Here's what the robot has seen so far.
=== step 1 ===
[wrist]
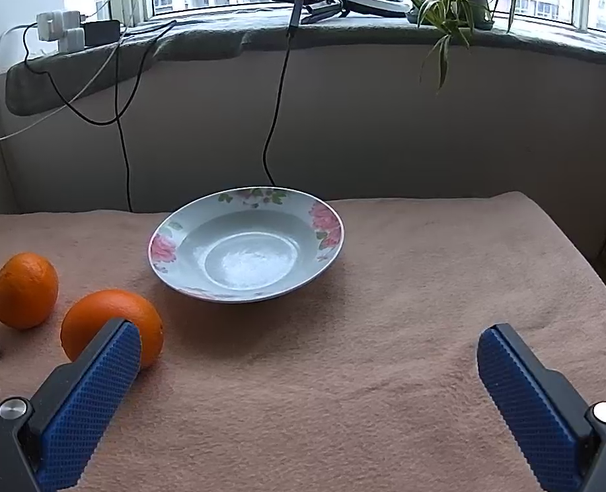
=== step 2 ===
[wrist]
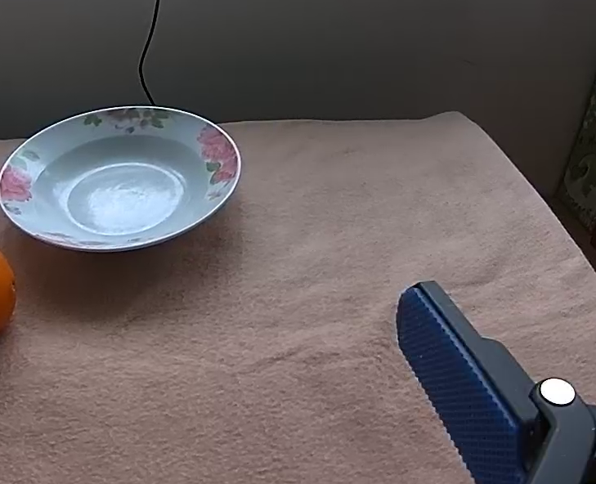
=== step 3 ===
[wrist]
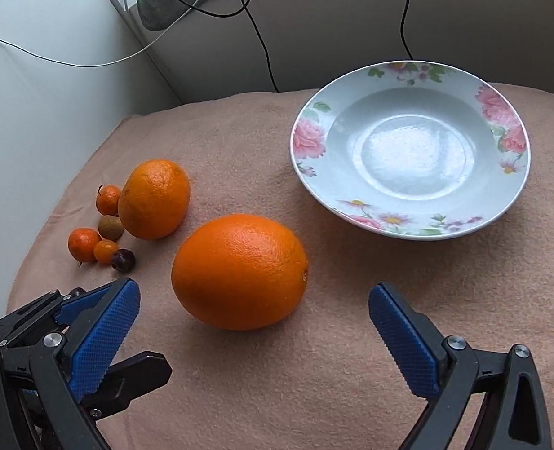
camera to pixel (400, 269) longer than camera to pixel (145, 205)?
no
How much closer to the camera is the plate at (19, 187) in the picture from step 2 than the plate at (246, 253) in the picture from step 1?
6.7 cm
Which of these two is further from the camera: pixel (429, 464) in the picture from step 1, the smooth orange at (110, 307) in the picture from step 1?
the smooth orange at (110, 307) in the picture from step 1
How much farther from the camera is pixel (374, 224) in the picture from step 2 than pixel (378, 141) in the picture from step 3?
16.1 cm
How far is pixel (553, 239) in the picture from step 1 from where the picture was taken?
37.8 cm
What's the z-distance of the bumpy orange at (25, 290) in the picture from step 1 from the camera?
28.0 cm
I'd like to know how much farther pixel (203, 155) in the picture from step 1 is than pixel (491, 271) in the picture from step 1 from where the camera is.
22.0 cm
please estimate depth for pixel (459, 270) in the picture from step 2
33.1 cm
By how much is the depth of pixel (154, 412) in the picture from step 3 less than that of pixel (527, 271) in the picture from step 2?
18.9 cm
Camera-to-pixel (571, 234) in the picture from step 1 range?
68.7 cm
